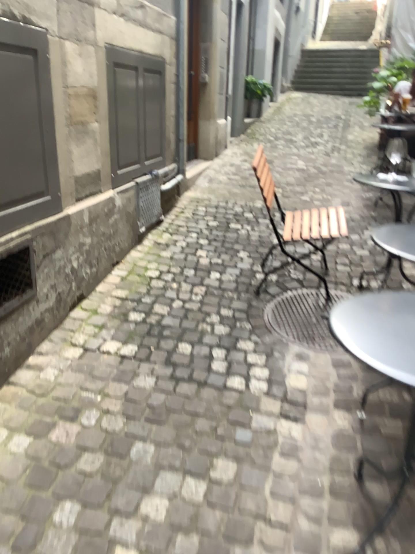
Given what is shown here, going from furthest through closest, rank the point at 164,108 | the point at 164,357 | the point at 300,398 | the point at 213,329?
1. the point at 164,108
2. the point at 213,329
3. the point at 164,357
4. the point at 300,398

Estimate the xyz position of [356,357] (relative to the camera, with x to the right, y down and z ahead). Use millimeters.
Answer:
(368, 211, 1111)

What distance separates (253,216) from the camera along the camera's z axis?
4.24 metres

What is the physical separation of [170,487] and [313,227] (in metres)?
1.82

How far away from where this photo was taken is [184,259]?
3.35 metres

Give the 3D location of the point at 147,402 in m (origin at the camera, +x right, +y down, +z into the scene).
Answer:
(-0.27, 0.59, 2.03)

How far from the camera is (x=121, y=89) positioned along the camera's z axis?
292cm

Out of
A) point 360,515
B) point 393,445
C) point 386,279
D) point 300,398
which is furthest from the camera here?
point 386,279

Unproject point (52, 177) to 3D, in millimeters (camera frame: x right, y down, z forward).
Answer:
(-769, -464, 2252)

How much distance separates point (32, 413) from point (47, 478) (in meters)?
0.35

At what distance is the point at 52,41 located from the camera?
2111 millimetres

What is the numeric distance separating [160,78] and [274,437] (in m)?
2.91

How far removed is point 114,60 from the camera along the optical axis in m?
2.79

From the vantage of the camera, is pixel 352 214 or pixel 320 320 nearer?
pixel 320 320

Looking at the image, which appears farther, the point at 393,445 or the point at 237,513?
the point at 393,445

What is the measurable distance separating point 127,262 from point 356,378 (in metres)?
1.75

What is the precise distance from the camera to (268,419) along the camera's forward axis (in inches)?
77.4

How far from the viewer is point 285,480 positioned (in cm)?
170

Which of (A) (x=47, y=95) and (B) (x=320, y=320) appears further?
(B) (x=320, y=320)

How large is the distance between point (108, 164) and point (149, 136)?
775 mm

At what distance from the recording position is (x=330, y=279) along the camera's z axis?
327 cm

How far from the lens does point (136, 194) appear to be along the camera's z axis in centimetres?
334

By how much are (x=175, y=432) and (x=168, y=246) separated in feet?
6.12
